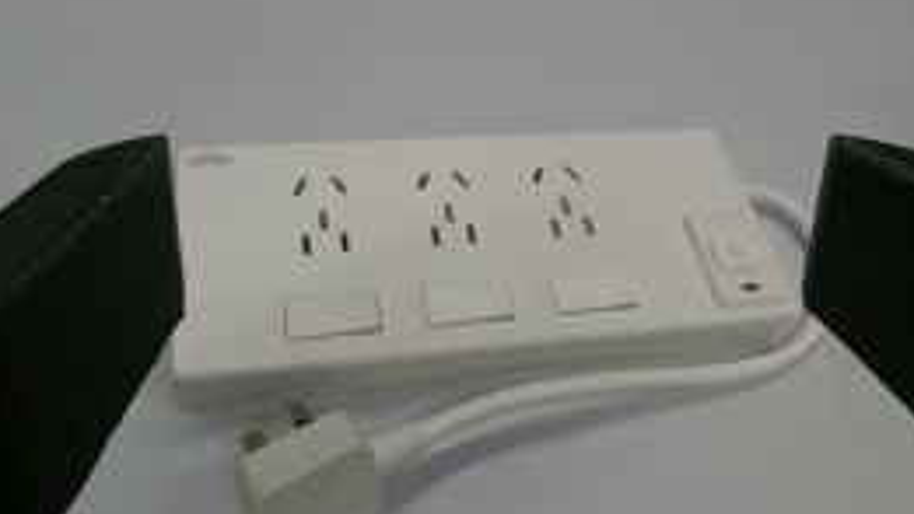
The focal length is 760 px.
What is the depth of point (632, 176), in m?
0.294
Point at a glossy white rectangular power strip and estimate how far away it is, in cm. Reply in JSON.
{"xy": [457, 257], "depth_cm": 25.9}
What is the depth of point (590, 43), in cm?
37.0
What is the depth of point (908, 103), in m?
0.384
